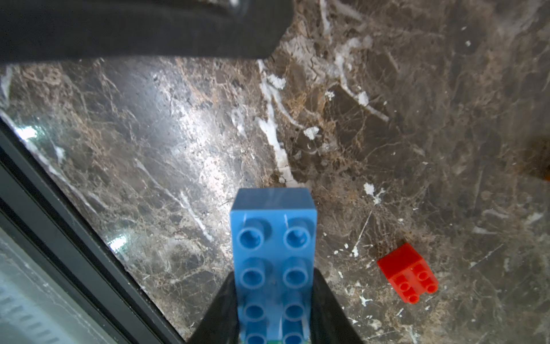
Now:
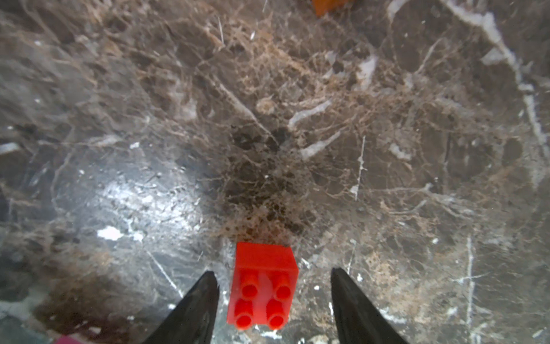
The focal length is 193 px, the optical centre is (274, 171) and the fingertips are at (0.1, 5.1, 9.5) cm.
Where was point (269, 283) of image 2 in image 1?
[411, 273]
